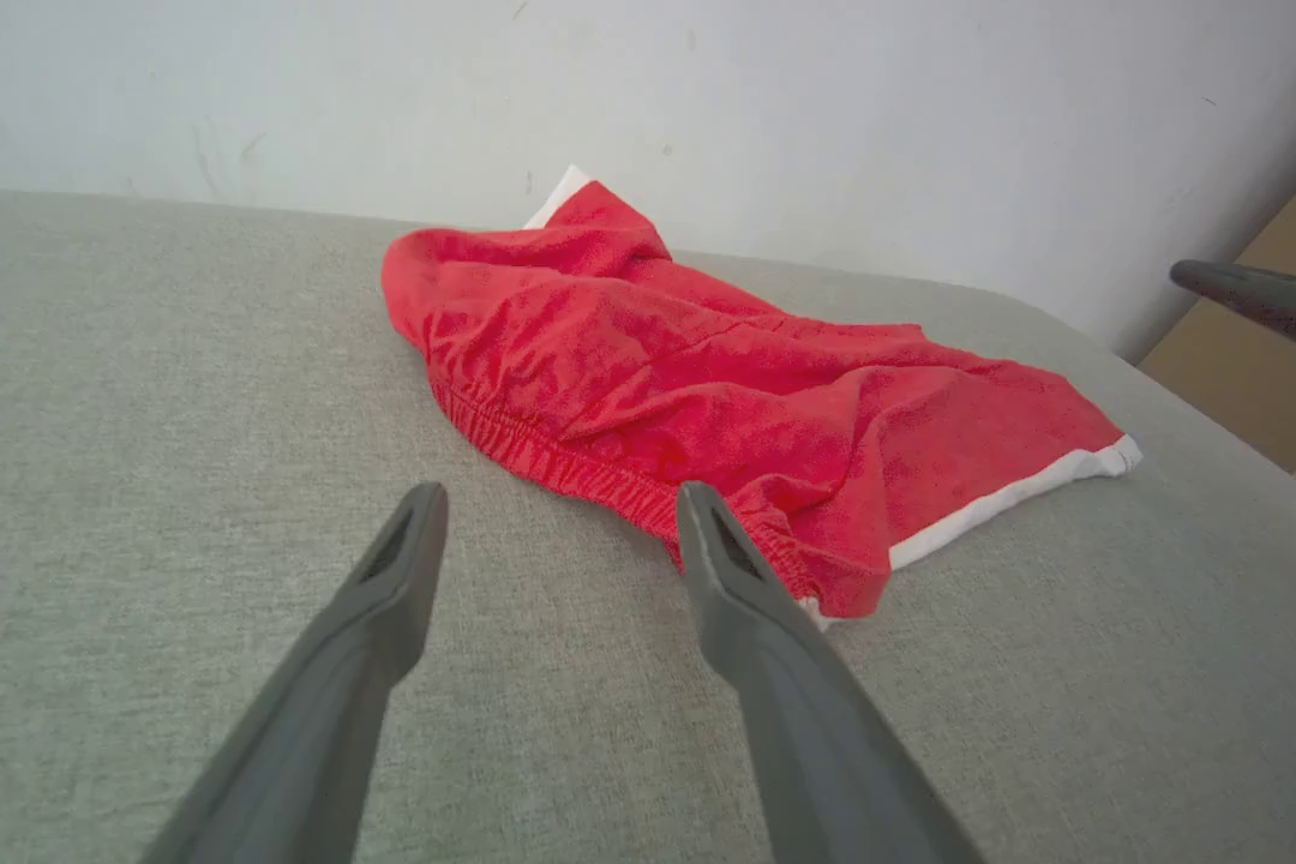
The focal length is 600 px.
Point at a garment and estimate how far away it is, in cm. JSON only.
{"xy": [627, 379], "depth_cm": 20.1}
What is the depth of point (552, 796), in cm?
14.1
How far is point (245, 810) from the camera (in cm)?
5.2
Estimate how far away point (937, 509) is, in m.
0.235
